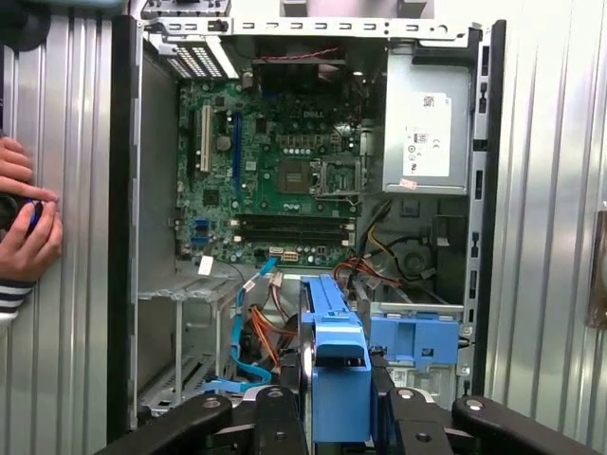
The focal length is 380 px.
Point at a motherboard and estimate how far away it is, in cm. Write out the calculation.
Location: (270, 182)
Endpoints: (178, 169), (363, 179)
Size in the image = √((363 - 178)² + (179 - 169)²) = 185 px
True size ≈ 24.8 cm
Distance from the camera = focal length · true size / size in the image = 380 · 24.8 / 185 = 50.9 cm
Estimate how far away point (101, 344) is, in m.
0.542
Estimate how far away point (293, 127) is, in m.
0.498
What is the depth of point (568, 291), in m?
0.503
